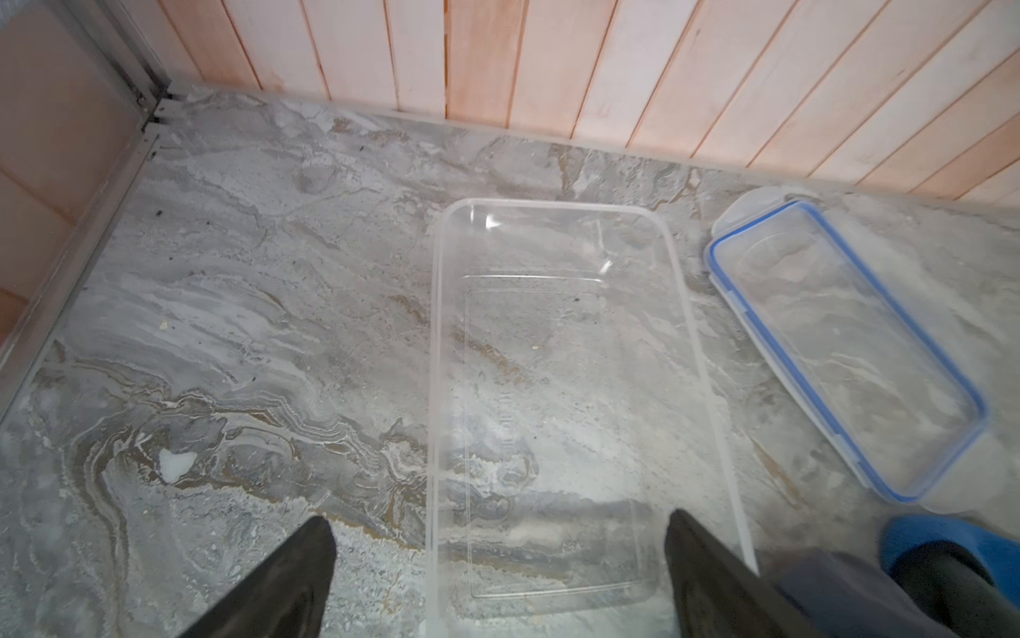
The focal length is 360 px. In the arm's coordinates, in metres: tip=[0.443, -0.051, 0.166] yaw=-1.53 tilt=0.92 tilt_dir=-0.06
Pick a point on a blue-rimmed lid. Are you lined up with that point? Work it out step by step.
Blue-rimmed lid: pixel (876, 382)
Spot straight below the gripper: (471, 516)
Gap right in the image ≈ 0.340 m
Gap up in the image ≈ 0.093 m
Image right, in the arm's axes = (cos(yaw), sin(yaw)) = (cos(-1.53), sin(-1.53)) = (0.041, -0.999)
Image up, in the arm's axes = (-sin(yaw), cos(yaw)) = (0.999, 0.041)
Move = gap right · image right + gap up · image up = 0.340 · (0.041, -0.999) + 0.093 · (0.999, 0.041) = (0.107, -0.336) m
Target = tip + move = (0.443, -0.051) + (0.107, -0.336) = (0.550, -0.387) m
Distance to move = √(0.107² + (-0.336)²) = 0.353 m
Lined up (within 0.02 m)? 0.353 ≥ 0.02, so no
